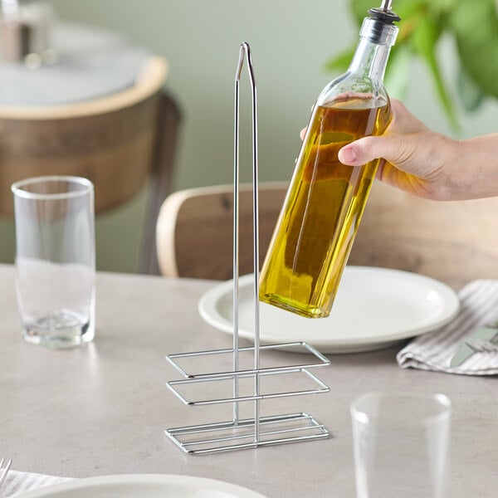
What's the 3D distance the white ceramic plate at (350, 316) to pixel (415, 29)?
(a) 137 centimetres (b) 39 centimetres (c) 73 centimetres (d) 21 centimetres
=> c
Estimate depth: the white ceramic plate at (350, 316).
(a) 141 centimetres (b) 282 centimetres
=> a
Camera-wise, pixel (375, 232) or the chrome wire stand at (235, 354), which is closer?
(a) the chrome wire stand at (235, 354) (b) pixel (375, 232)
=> a
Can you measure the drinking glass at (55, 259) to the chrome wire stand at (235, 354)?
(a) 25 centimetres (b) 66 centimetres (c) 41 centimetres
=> a
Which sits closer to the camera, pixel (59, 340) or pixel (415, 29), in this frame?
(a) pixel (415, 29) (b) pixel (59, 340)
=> b
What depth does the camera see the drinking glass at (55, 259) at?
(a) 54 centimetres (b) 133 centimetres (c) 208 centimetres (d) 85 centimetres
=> b
